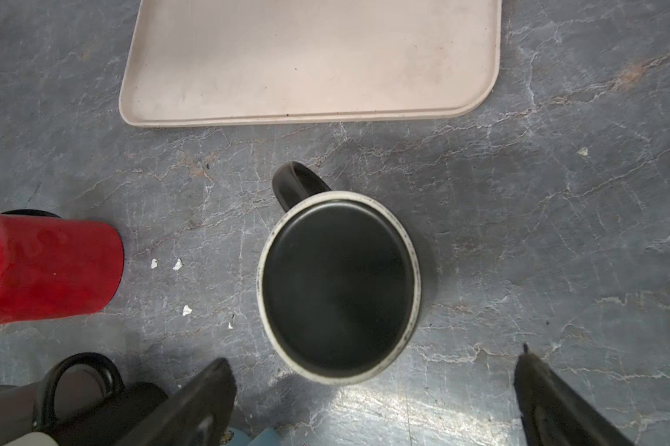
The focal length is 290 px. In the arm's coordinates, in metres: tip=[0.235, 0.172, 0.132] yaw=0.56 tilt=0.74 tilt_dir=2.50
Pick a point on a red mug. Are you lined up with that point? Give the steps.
Red mug: at (30, 265)
Going straight down, the gripper lands at: (391, 353)
Error right in the image ≈ -0.299 m
Error up in the image ≈ 0.039 m
Image right, in the arm's axes = (cos(yaw), sin(yaw)) = (cos(0.56), sin(0.56)) = (0.847, 0.531)
Image up, in the arm's axes = (-sin(yaw), cos(yaw)) = (-0.531, 0.847)
Move = error right × image right + error up × image up = -0.299 × (0.847, 0.531) + 0.039 × (-0.531, 0.847) = (-0.274, -0.126) m
Goal = tip + move = (0.235, 0.172) + (-0.274, -0.126) = (-0.039, 0.046) m
Distance to move = √((-0.274)² + (-0.126)²) = 0.302 m
Lined up (within 0.02 m)? 0.302 ≥ 0.02, so no
